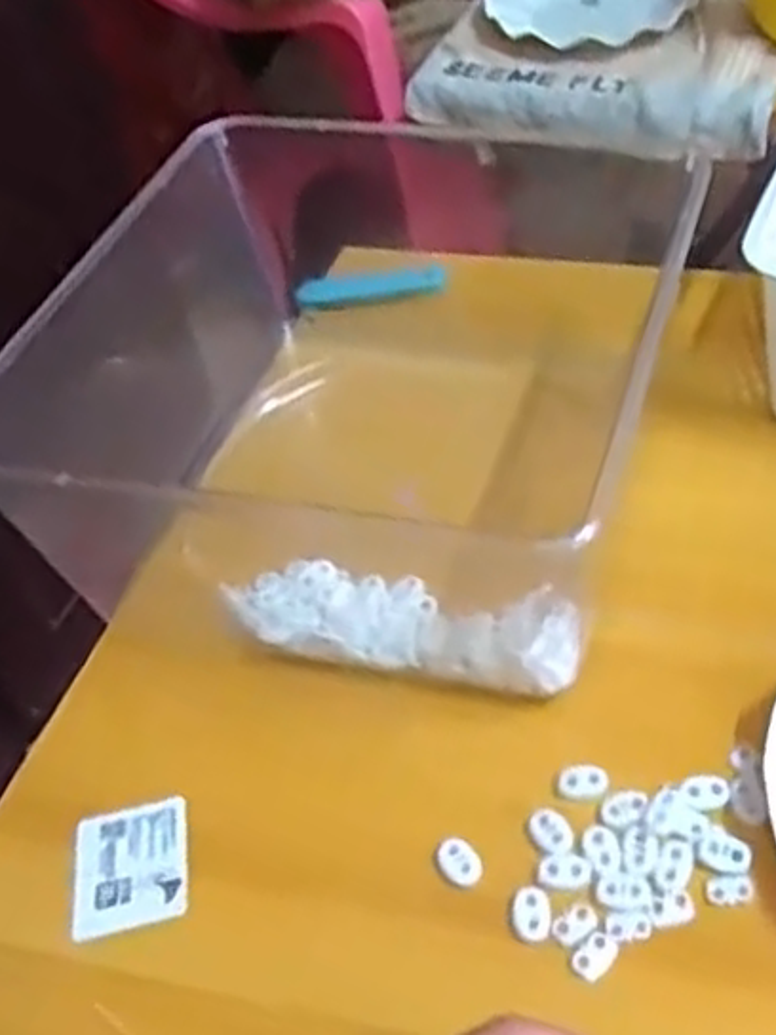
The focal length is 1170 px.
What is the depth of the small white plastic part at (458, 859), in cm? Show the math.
Opposite edges: (459, 837), (459, 888)
Real size ≈ 2.2 cm
Size in the image = 888 - 837 = 51 px
Depth = focal length × real size / size in the image = 1170 × 2.2 / 51 = 50.5 cm
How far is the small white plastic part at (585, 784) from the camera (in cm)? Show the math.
Opposite edges: (556, 782), (609, 782)
Real size ≈ 2.4 cm
Size in the image = 609 - 556 = 53 px
Depth = focal length × real size / size in the image = 1170 × 2.4 / 53 = 53.0 cm
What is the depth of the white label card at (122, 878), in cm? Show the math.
Opposite edges: (182, 797), (73, 941)
Real size ≈ 8.1 cm
Size in the image = √((182 - 73)² + (941 - 797)²) = 181 px
Depth = focal length × real size / size in the image = 1170 × 8.1 / 181 = 52.4 cm
